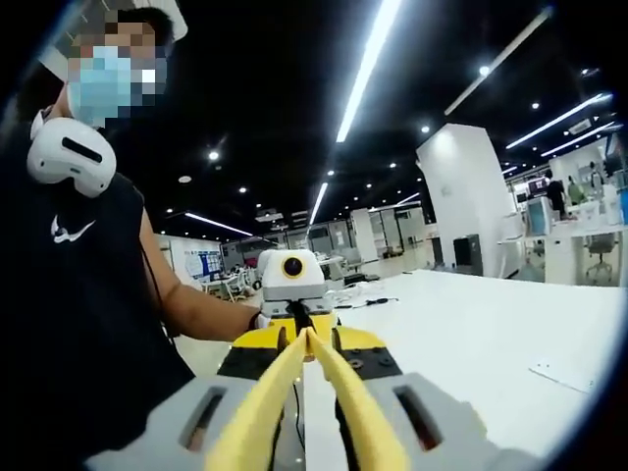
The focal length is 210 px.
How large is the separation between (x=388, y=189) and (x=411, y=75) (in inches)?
147.90

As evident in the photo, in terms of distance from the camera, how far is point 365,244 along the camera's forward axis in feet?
18.66

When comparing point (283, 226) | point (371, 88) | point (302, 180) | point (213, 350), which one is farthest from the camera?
point (283, 226)

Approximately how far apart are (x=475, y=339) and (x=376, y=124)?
114.61 inches

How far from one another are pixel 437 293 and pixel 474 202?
205.5 centimetres

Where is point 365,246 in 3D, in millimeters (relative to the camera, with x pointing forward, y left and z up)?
(5688, -1537, -257)

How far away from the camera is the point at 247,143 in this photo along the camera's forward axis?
2.63m

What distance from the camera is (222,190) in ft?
12.53

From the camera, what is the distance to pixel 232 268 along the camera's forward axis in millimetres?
5908

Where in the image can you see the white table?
(491, 334)

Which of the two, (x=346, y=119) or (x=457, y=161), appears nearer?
(x=346, y=119)

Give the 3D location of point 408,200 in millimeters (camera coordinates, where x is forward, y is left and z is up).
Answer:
(5573, -2891, 1094)

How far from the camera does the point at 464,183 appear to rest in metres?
2.29

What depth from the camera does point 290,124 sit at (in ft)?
7.92

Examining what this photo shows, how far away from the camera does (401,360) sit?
1.812 feet

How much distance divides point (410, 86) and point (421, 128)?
1.00 metres

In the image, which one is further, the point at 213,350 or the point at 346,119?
the point at 213,350

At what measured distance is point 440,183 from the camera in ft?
9.30

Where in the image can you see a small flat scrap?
[564,373]
